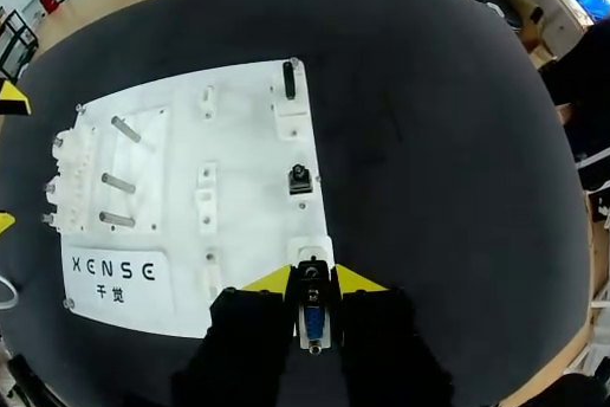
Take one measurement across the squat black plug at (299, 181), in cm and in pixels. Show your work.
Real size ≈ 2.1 cm
Endpoints: (298, 163), (301, 193)
Size in pixels = √((301 - 298)² + (193 - 163)²) = 30 px
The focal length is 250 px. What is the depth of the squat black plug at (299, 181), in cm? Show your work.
Depth = focal length · real size / size in pixels = 250 · 2.1 / 30 = 17.5 cm
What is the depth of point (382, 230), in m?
0.201
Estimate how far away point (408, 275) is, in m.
0.192
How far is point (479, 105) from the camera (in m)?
0.253
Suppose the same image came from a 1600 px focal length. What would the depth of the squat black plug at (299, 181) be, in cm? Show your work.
Depth = focal length · real size / size in pixels = 1600 · 2.1 / 30 = 112.0 cm
